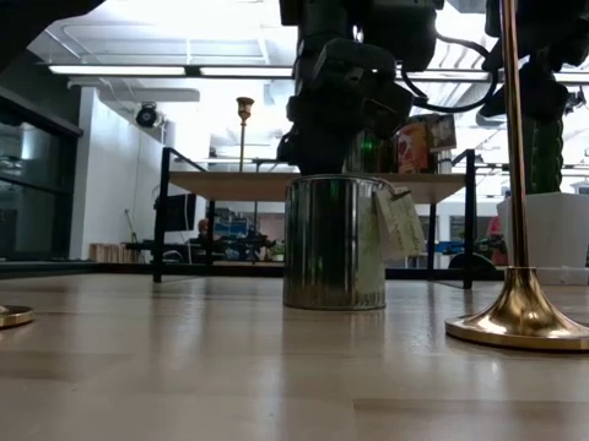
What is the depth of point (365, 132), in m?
0.420
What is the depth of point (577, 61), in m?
0.381
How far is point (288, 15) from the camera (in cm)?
40.1
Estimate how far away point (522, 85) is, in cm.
40.0
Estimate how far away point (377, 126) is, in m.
0.393
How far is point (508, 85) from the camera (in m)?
0.404
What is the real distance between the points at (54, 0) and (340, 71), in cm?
30.2
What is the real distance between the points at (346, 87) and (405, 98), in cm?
8.5
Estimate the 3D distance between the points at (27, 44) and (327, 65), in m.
0.333
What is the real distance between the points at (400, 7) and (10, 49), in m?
0.381
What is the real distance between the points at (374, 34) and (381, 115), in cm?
7.5
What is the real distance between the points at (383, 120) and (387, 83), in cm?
8.5
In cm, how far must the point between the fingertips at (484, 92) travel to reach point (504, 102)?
3.6
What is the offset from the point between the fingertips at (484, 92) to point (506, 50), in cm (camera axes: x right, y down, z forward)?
0.7, -2.6, -2.9
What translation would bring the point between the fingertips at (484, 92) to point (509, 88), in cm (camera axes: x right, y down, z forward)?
3.8, -1.4, 3.1
